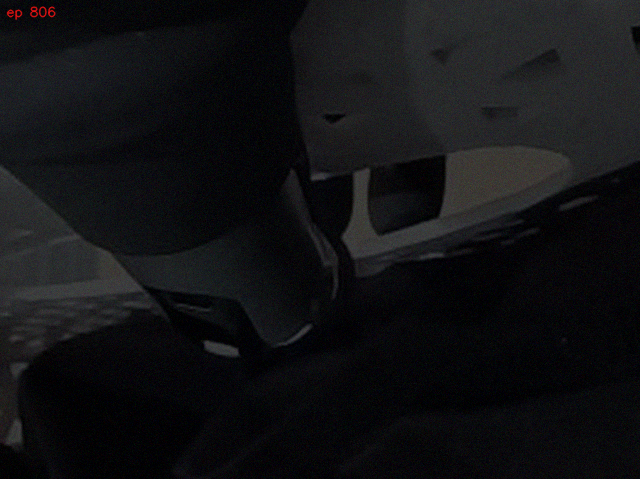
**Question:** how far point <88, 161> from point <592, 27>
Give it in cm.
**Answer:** 5.0cm

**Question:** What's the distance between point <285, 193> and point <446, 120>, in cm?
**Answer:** 2.4cm

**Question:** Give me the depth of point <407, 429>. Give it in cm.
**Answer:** 12.5cm

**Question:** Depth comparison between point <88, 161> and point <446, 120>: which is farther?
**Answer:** point <446, 120>

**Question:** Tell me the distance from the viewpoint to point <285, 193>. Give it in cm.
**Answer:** 7.7cm

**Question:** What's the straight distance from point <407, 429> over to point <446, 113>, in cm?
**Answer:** 6.1cm

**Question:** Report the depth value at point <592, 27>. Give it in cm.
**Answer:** 7.3cm

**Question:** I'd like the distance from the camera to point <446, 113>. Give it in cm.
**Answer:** 8.6cm

